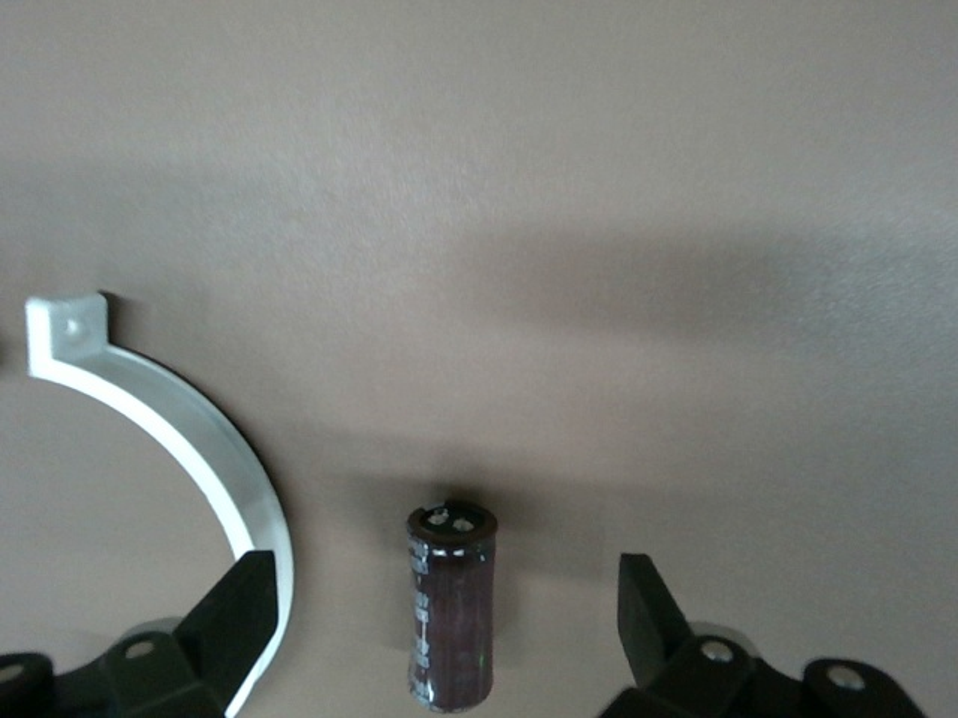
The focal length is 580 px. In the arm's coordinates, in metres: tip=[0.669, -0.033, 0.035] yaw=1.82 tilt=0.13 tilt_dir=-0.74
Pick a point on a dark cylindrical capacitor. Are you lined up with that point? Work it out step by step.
Dark cylindrical capacitor: pixel (451, 603)
Where the gripper would land: (454, 563)
Offset right in the image ≈ -0.002 m
Offset up in the image ≈ -0.014 m
Image right, in the arm's axes = (cos(yaw), sin(yaw)) = (cos(1.82), sin(1.82)) = (-0.247, 0.969)
Image up, in the arm's axes = (-sin(yaw), cos(yaw)) = (-0.969, -0.247)
Move = offset right × image right + offset up × image up = -0.002 × (-0.247, 0.969) + (-0.014) × (-0.969, -0.247) = (0.014, 0.002) m
Target = tip + move = (0.669, -0.033) + (0.014, 0.002) = (0.683, -0.031) m
Distance to move = √(0.014² + 0.002²) = 0.014 m
Lined up (within 0.02 m)? 0.014 < 0.02, so yes
